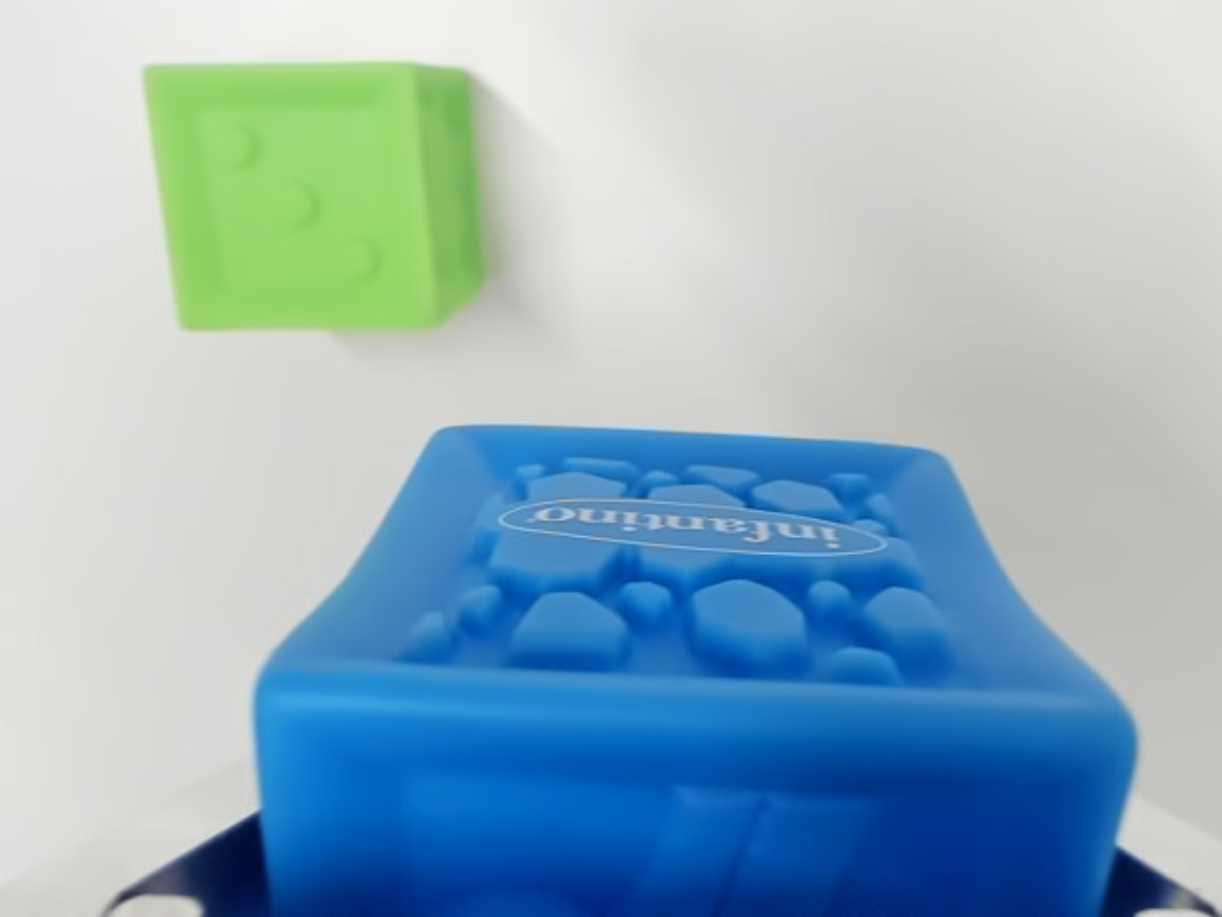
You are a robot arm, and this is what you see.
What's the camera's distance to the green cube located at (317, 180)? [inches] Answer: 8.6 in
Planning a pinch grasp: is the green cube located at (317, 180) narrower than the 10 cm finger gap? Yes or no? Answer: yes
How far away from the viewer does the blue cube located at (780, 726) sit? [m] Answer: 0.069 m
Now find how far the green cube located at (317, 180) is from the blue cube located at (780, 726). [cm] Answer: 18.4 cm
